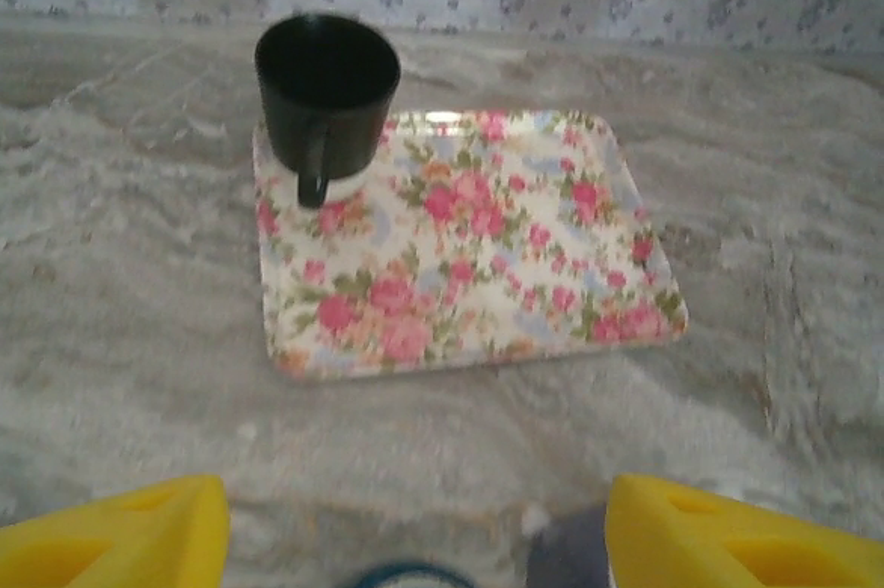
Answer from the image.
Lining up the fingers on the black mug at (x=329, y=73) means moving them 2.3 inches left and 1.2 inches up.
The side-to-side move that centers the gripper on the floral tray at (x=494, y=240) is 2.3 inches right.
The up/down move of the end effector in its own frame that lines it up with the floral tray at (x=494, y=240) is 3.4 inches down.
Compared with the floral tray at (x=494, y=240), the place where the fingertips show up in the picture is lower.
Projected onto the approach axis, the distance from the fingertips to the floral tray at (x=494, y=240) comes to 13.5 inches.
